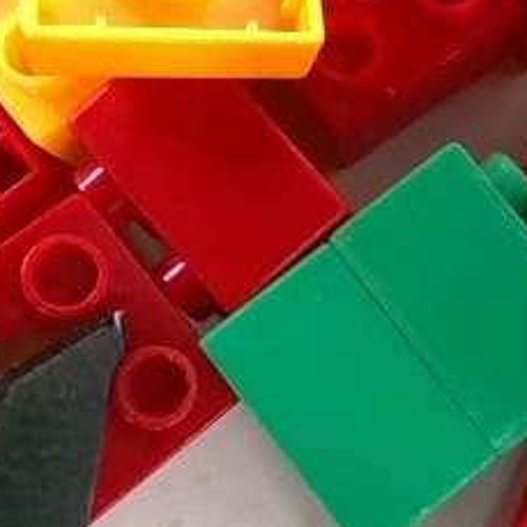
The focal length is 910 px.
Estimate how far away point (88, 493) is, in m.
0.089
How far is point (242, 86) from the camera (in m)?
0.107
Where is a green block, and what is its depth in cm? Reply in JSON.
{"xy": [314, 357], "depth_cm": 10.1}
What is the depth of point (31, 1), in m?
0.085
